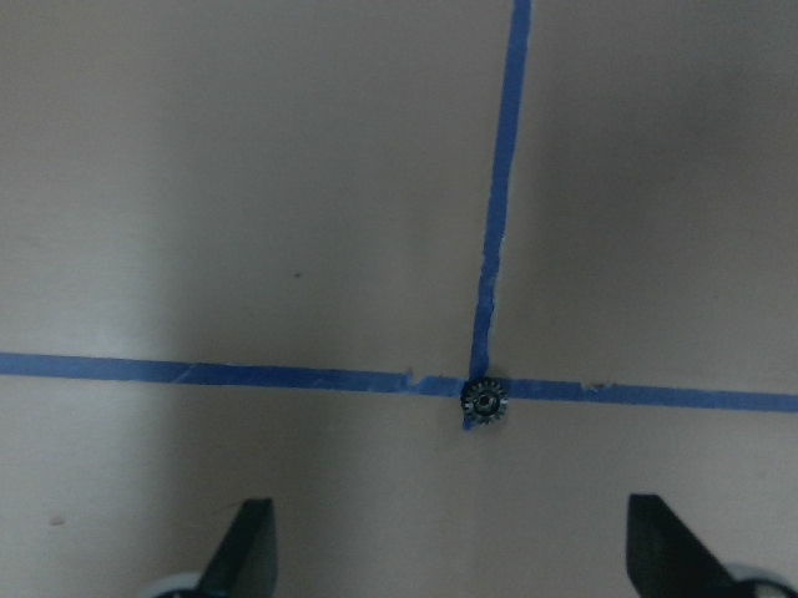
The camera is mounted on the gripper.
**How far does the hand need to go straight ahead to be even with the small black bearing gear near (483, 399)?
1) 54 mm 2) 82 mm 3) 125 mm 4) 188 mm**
3

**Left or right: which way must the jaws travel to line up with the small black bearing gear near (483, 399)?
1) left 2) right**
2

